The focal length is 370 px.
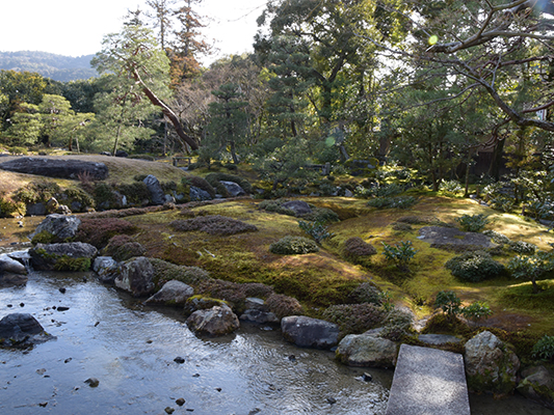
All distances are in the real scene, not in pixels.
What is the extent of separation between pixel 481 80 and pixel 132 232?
1199 cm

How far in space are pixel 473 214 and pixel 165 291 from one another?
42.0 ft

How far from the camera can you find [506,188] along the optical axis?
74.6 feet

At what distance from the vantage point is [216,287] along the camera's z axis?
9512 mm

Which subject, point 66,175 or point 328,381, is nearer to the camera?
point 328,381

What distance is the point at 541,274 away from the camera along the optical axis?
8.57 m

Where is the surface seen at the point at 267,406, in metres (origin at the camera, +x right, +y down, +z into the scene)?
(-0.15, 3.08, 5.71)

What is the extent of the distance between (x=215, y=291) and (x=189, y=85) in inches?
1397

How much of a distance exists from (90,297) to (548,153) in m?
20.0

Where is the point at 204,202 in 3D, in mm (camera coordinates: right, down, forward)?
(-4294, -277, 21599)

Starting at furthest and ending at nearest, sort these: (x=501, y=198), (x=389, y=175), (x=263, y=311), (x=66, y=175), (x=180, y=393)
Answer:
(x=389, y=175) > (x=66, y=175) > (x=501, y=198) > (x=263, y=311) > (x=180, y=393)

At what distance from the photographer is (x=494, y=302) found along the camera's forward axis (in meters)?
8.20

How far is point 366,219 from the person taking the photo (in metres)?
16.6

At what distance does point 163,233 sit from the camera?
43.7ft

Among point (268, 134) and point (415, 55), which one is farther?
point (268, 134)

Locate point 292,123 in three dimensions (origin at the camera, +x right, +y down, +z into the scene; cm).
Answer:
(121, -657, 2903)

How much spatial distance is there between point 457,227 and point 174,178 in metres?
20.4

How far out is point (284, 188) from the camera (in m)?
26.4

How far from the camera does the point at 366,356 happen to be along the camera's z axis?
704cm

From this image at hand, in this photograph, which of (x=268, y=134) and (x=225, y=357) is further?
(x=268, y=134)

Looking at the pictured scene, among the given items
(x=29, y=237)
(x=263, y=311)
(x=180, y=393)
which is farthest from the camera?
(x=29, y=237)

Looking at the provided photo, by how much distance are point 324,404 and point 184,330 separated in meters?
3.60

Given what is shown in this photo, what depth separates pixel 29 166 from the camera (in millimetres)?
22024
